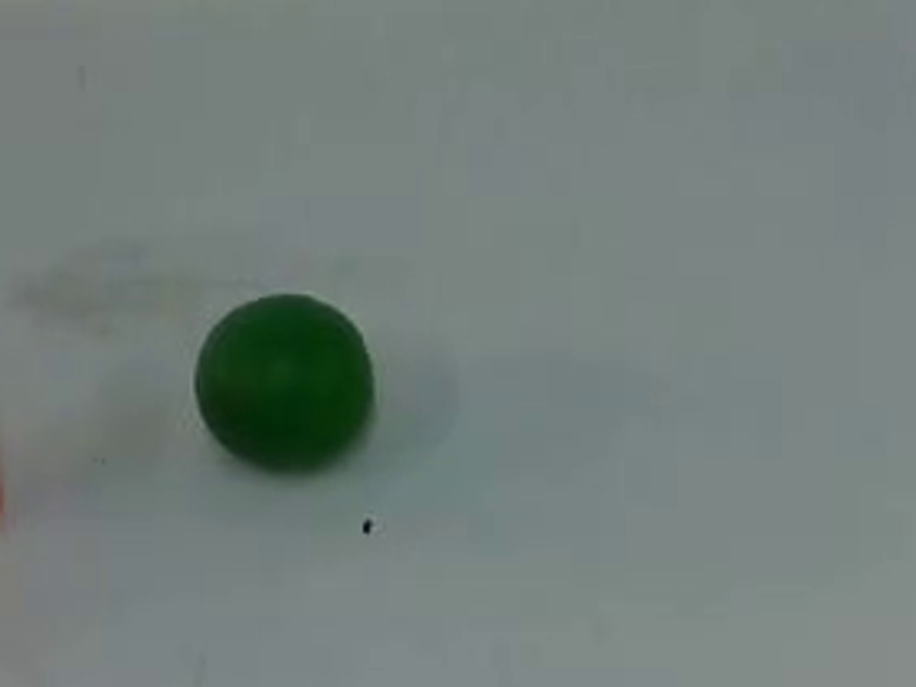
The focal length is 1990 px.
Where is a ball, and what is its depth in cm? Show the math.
Location: (282, 381)
Endpoints: (194, 382), (371, 382)
Span in pixels = 371 − 194 = 177 px
Actual span ≈ 4.3 cm
Distance from the camera = focal length × actual span ÷ span in pixels = 1990 × 4.3 ÷ 177 = 48.3 cm
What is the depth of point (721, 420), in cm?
50.6
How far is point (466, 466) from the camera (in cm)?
49.9
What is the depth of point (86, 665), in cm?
46.5
